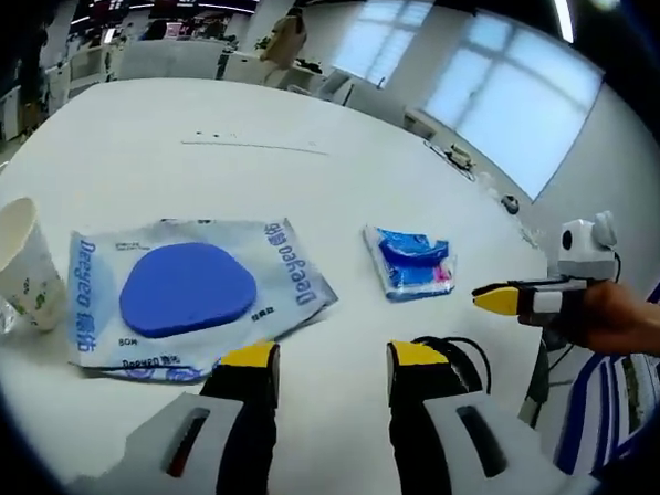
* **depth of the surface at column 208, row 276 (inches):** 6
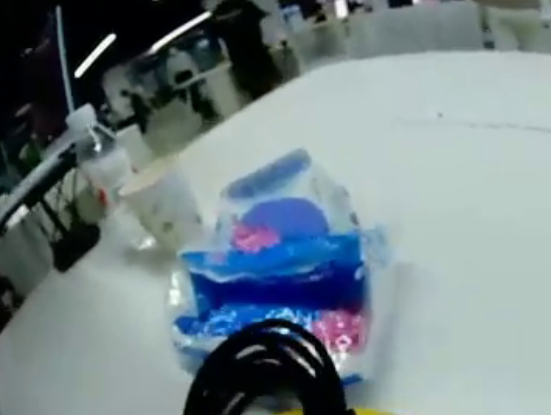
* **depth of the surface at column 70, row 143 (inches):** 18
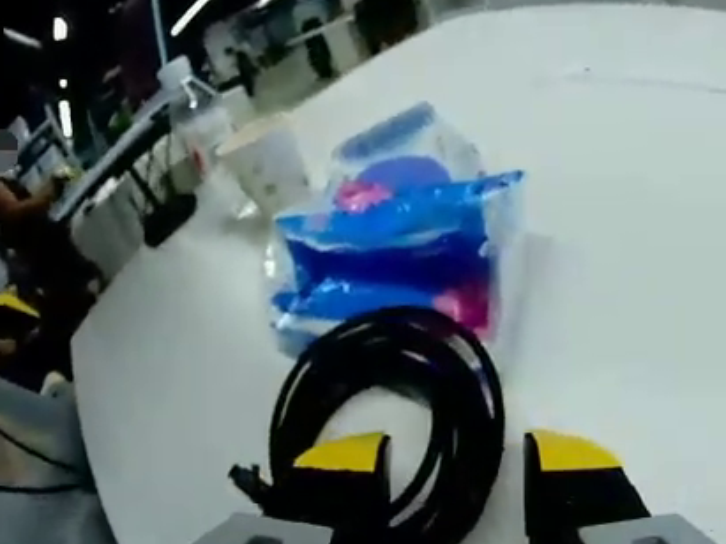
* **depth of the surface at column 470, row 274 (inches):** 6
